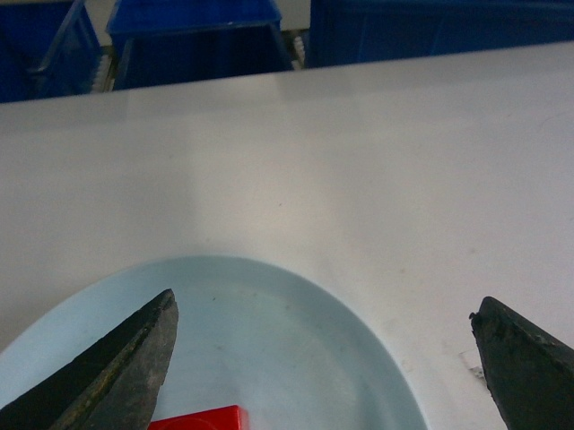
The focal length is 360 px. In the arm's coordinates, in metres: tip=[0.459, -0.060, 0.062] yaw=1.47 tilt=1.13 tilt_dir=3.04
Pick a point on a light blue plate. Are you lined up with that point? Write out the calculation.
Light blue plate: at (269, 341)
Where the gripper would land, going straight down: (314, 361)
Offset right in the picture ≈ -0.021 m
Offset up in the picture ≈ 0.009 m
Picture right, in the arm's axes = (cos(yaw), sin(yaw)) = (cos(1.47), sin(1.47)) = (0.101, 0.995)
Picture up, in the arm's axes = (-sin(yaw), cos(yaw)) = (-0.995, 0.101)
Move = offset right * picture right + offset up * picture up = -0.021 * (0.101, 0.995) + 0.009 * (-0.995, 0.101) = (-0.011, -0.020) m
Goal = tip + move = (0.459, -0.060) + (-0.011, -0.020) = (0.448, -0.080) m
Distance to move = sqrt((-0.011)^2 + (-0.020)^2) = 0.023 m
Lined up (within 0.02 m)? 0.023 >= 0.02, so no
